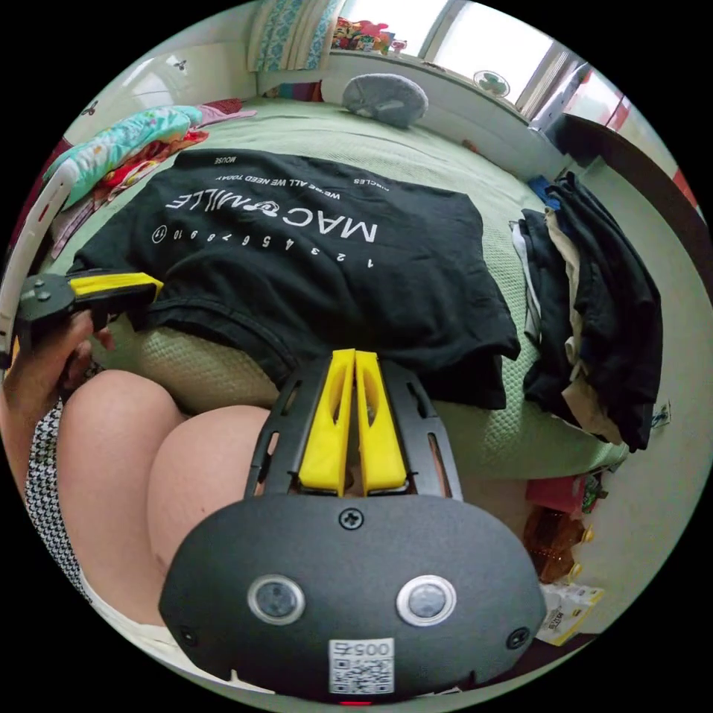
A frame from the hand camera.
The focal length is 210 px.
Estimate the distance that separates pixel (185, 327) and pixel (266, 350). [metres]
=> 0.087m
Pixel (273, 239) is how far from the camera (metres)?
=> 0.174m
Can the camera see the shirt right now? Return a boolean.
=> true
